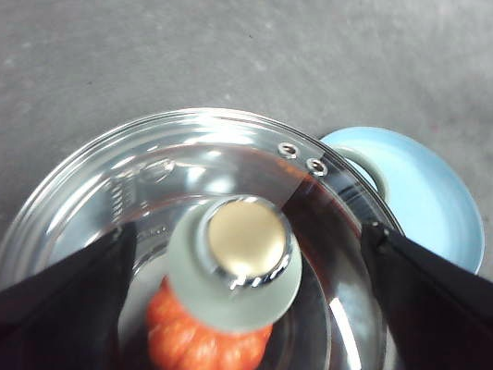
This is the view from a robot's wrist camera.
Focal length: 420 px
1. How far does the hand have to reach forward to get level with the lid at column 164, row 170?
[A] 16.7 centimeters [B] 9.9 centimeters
[A] 16.7 centimeters
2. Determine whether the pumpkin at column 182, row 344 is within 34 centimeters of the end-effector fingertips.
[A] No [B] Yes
[B] Yes
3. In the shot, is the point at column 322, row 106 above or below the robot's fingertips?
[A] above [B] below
[A] above
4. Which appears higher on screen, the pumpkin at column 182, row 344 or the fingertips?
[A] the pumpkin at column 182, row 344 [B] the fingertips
[B] the fingertips
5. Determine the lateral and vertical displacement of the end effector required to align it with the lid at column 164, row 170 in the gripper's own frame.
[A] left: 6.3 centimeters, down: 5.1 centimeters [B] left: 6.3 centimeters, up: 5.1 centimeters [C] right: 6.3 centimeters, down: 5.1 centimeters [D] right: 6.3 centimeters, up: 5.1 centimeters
[A] left: 6.3 centimeters, down: 5.1 centimeters
